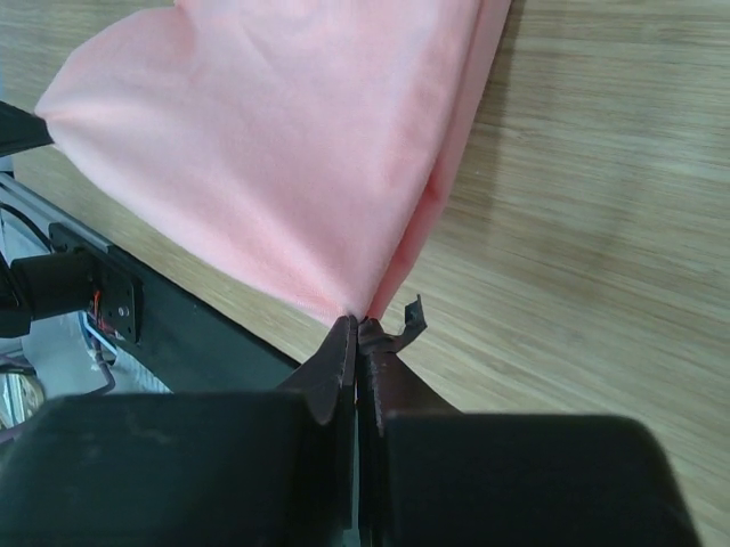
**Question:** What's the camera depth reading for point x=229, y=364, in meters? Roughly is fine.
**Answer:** ~0.34 m.

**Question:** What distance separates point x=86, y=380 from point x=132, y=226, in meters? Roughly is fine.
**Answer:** ~0.27 m.

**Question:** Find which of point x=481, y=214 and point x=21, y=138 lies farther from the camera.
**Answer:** Point x=21, y=138.

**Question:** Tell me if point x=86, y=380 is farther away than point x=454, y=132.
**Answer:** Yes.

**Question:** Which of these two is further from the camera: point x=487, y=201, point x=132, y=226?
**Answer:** Point x=132, y=226.

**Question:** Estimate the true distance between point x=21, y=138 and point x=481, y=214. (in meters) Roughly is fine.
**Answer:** ~0.26 m.

